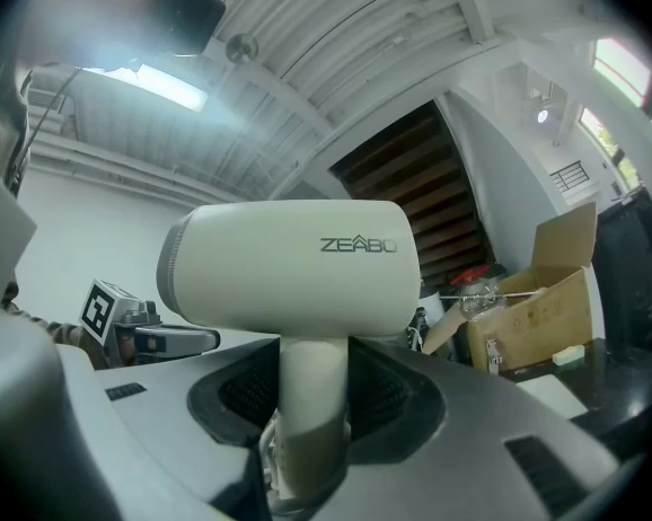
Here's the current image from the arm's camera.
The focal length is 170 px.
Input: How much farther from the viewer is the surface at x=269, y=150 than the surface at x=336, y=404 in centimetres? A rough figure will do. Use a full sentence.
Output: The depth of the surface at x=269, y=150 exceeds that of the surface at x=336, y=404 by 150 cm.
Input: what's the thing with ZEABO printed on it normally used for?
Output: Drying hair
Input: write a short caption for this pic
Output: Gripper camera view in a high-ceilinged workspace
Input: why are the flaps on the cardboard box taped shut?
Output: They aren't, the box is open
